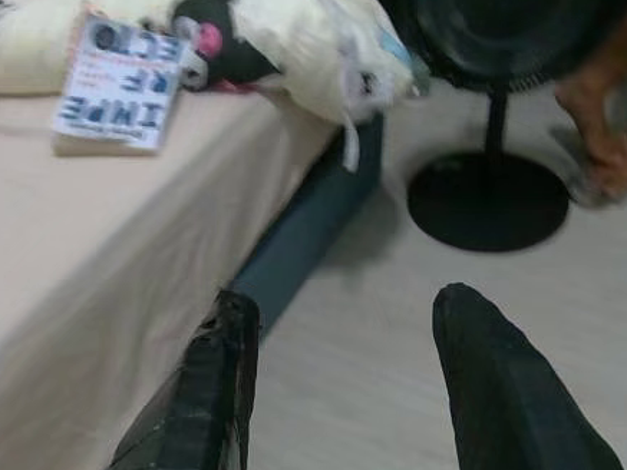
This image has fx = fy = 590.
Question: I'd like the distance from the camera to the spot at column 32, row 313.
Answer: That's 0.582 m.

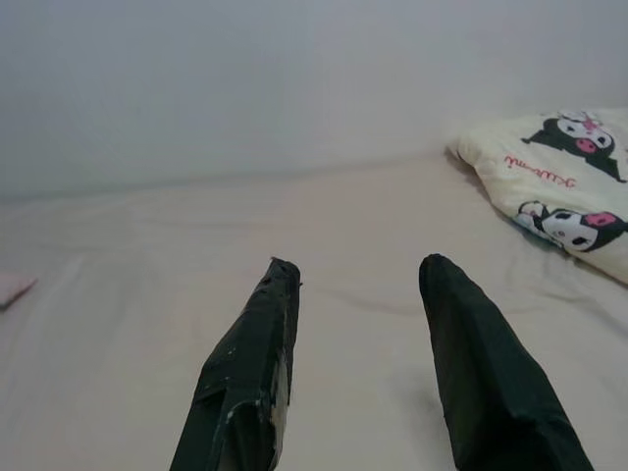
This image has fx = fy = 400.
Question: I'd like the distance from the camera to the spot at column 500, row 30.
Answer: That's 0.878 m.

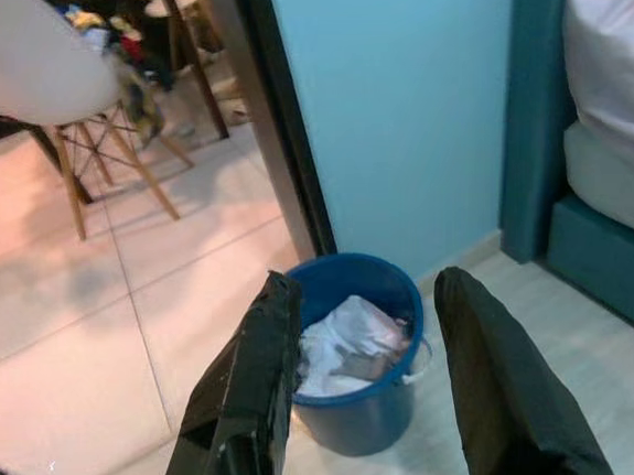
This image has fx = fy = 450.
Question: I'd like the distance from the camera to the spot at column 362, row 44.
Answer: That's 0.634 m.

